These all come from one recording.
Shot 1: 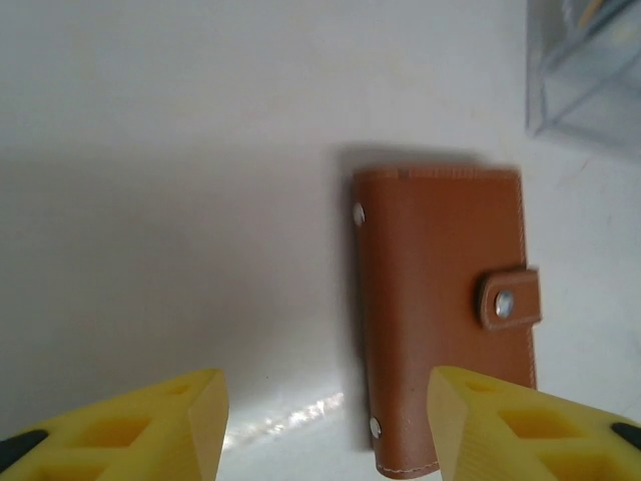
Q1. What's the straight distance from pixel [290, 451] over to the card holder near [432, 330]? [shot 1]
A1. About 64 mm.

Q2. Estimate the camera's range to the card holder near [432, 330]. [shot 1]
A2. About 137 mm.

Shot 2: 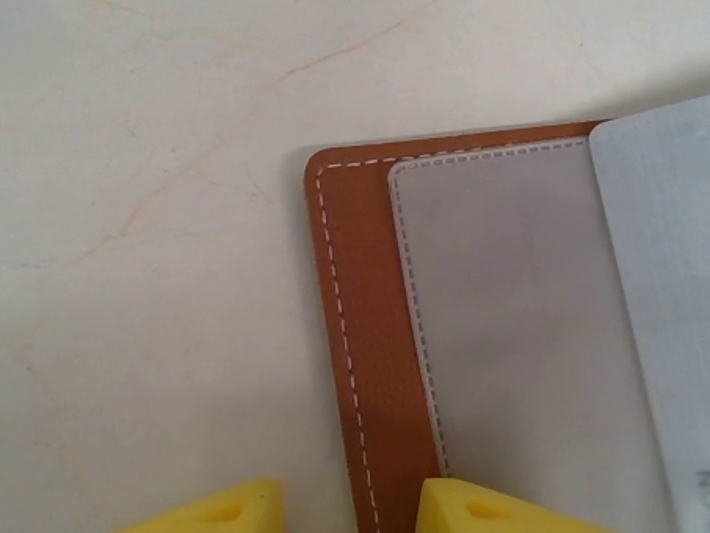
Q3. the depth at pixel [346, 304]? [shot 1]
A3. About 144 mm.

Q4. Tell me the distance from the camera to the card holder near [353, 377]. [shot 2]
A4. About 99 mm.

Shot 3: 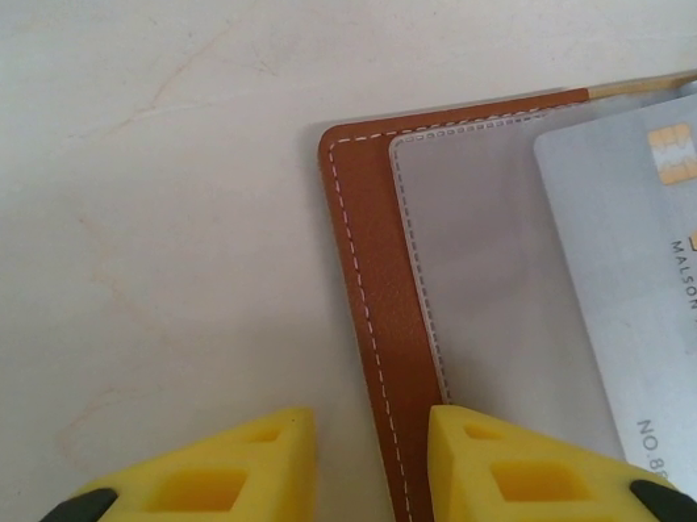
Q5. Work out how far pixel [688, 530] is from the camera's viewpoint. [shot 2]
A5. About 98 mm.

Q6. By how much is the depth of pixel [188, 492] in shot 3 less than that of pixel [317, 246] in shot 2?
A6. 32 mm.

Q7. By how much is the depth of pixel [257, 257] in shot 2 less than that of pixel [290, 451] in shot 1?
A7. 29 mm.

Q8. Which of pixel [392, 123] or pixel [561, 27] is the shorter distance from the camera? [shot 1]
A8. Pixel [392, 123].

